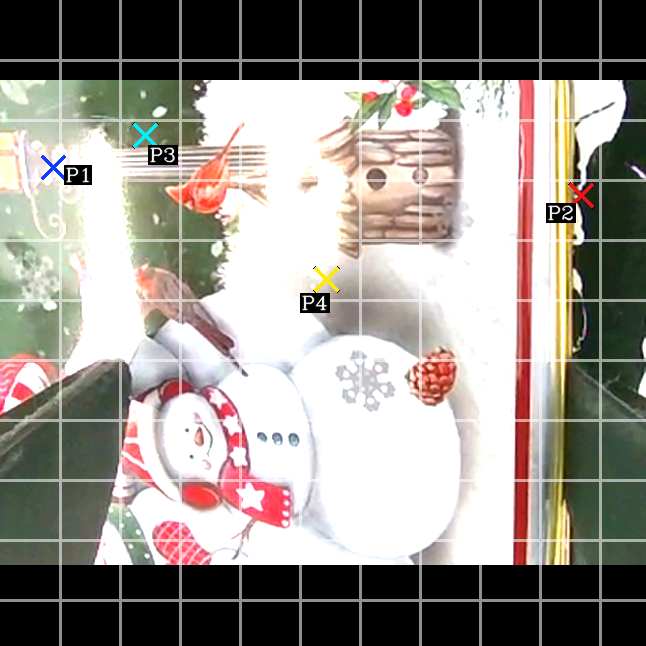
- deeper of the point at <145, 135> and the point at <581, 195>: point at <581, 195>
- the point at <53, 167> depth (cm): 14.5
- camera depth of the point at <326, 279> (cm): 12.9
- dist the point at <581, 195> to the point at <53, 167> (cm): 11.6
